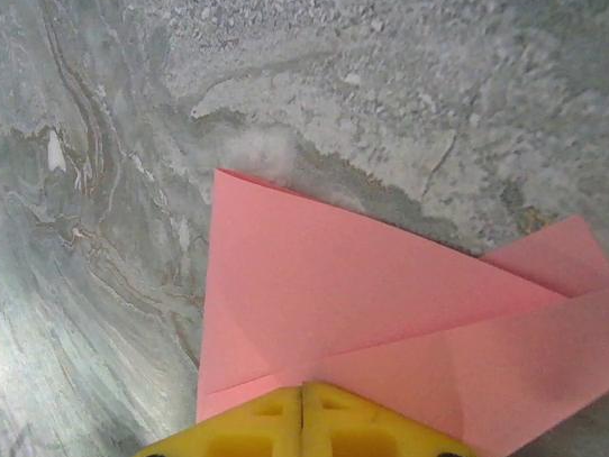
How far is the spot at <278, 433> from where the picture was taken, in cm? Just the number.
=> 6.9
Find the distance between the spot at <473, 352> and the camera. Give it in cm. Just the number.
=> 6.7
How far away from the viewer does the spot at <153, 343> sit, in cm? Just the number.
=> 14.6
distance camera the spot at <450, 110>
Give it in cm. Just the number.
=> 6.7
How far is the spot at <450, 110> to the spot at <278, 433>, in cm? Just the number.
=> 5.7
What's the 3D distance the spot at <421, 447> to the spot at <473, 352>, in cm? Just the number.
=> 1.6
What's the z-distance of the spot at <356, 73> from the camera, in cm? Just the number.
=> 7.8
